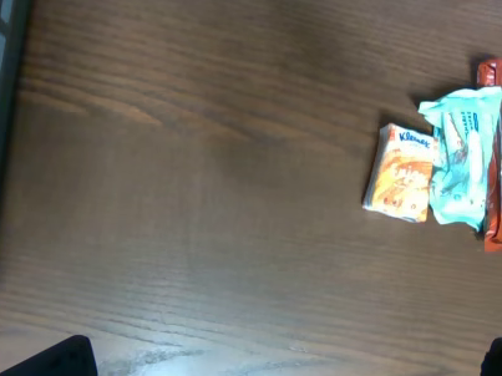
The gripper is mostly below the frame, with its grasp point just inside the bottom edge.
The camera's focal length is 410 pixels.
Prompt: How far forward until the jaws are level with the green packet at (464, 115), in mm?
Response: 268 mm from the fingertips.

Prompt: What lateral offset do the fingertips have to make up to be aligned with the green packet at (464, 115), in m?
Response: 0.146 m right or so.

